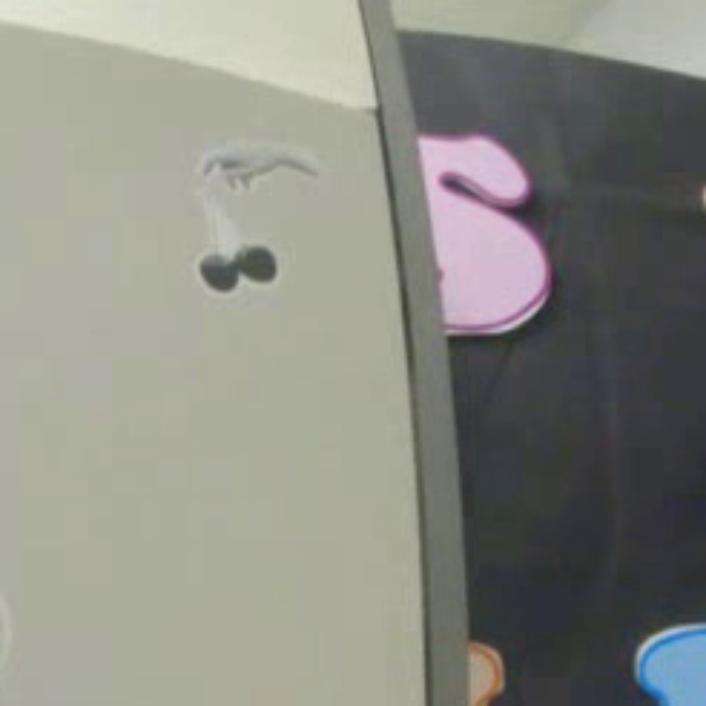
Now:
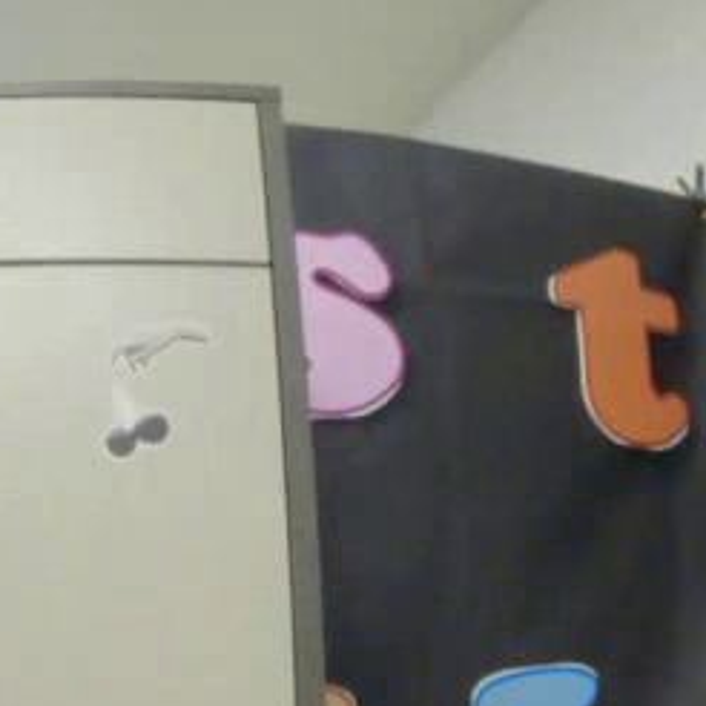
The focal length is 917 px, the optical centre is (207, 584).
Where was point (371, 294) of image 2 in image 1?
[507, 200]
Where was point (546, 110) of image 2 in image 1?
[680, 43]
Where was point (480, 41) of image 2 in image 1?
out of view
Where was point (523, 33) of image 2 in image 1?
out of view
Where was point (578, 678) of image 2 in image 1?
out of view
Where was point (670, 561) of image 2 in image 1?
out of view
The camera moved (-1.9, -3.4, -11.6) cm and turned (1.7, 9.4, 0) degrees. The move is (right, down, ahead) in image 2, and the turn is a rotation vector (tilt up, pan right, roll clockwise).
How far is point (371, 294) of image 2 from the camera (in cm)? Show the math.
In image 1: (507, 200)
Lens distortion: too large to triangulate
Depth: about 92.7 cm
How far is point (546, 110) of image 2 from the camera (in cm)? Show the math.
In image 1: (680, 43)
Lens distortion: too large to triangulate
Depth: about 178.5 cm
